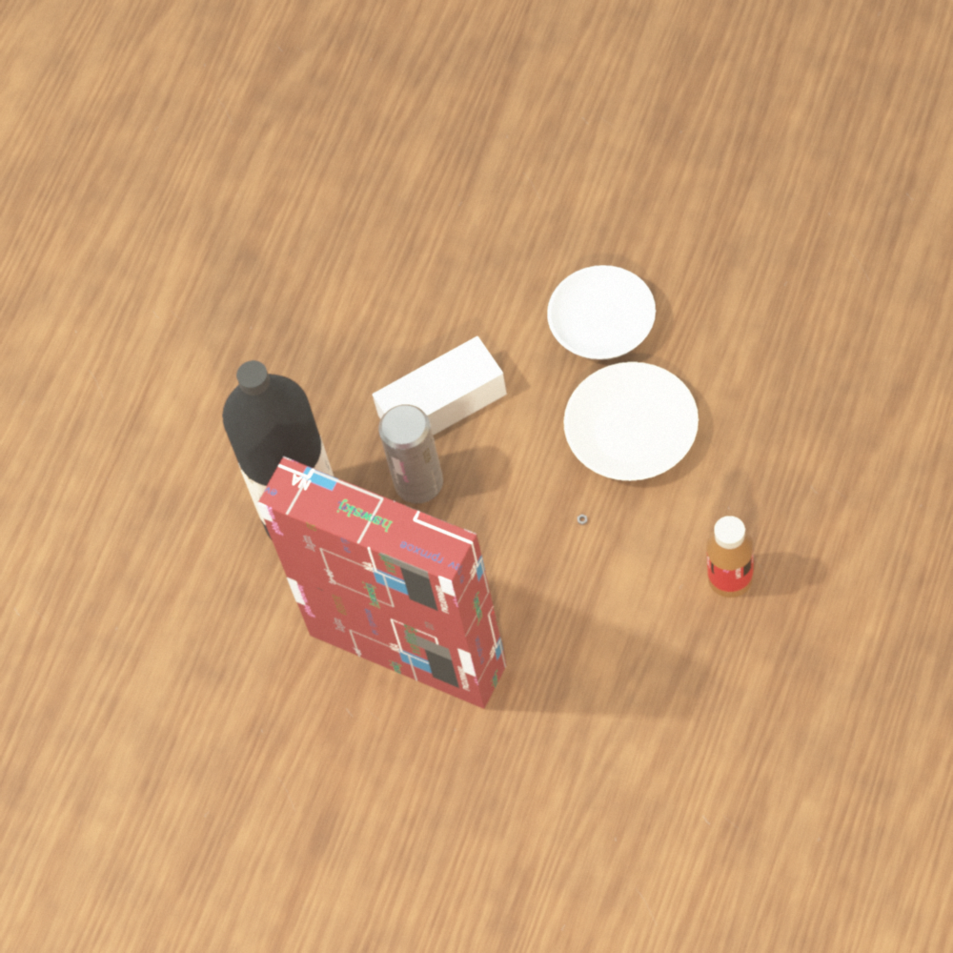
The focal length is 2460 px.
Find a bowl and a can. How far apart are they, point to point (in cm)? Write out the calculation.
Bowl: pixel (601, 312), depth ≈ 272.4 cm
Can: pixel (411, 453), depth ≈ 253.6 cm
Difference across the image ≈ 25.9 cm
Depth difference = 272.4 − 253.6 = 18.8 cm
Straight-line distance = √(difference across the image² + depth difference²) = √(25.9² + 18.8²) = 32.0 cm
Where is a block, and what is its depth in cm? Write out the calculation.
Pixel: (448, 386)
Edge pixels: (425, 366), (455, 421)
Span in pixels = √((455 − 425)² + (421 − 366)²) = 63 px
Physical span ≈ 6.8 cm
Depth = focal length × physical span / span in pixels = 2460 × 6.8 / 63 = 265.5 cm
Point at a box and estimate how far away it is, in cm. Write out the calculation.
Pixel: (386, 581)
Edge pixels: (268, 532), (498, 629)
Span in pixels = √((498 − 268)² + (629 − 532)²) = 250 px
Physical span ≈ 25.3 cm
Depth = focal length × physical span / span in pixels = 2460 × 25.3 / 250 = 249.0 cm
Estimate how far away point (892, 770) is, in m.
2.46
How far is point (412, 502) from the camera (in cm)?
263.8
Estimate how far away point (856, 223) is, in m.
2.75
